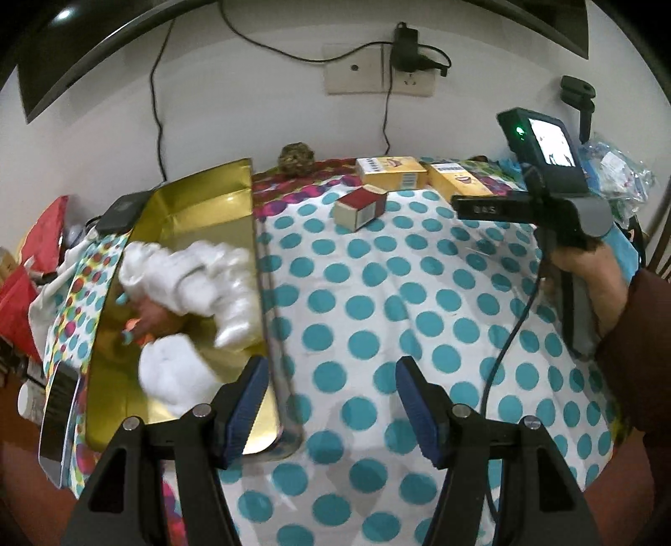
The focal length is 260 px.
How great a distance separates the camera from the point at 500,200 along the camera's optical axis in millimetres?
170

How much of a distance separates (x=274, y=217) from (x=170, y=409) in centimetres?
23.6

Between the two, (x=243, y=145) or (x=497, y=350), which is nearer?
(x=497, y=350)

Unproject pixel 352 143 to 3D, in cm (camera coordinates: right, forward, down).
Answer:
(3.3, 37.3, -24.0)

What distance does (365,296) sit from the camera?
21.7 centimetres

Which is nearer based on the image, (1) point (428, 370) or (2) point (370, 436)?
(2) point (370, 436)

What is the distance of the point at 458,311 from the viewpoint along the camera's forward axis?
0.202m

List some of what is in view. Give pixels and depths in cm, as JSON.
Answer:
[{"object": "gold tin box", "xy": [125, 403], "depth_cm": 15.1}]

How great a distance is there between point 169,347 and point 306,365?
99 millimetres

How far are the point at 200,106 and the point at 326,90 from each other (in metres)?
0.197

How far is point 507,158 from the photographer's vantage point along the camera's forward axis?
1.265ft

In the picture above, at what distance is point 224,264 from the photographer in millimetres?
205

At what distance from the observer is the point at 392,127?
352 millimetres

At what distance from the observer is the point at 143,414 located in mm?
151

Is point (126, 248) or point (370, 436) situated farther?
point (126, 248)

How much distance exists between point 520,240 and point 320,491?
1.085ft

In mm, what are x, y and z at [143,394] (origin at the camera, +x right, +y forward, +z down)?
(-160, 163, 89)

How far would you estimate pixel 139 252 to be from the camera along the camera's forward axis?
0.587 feet
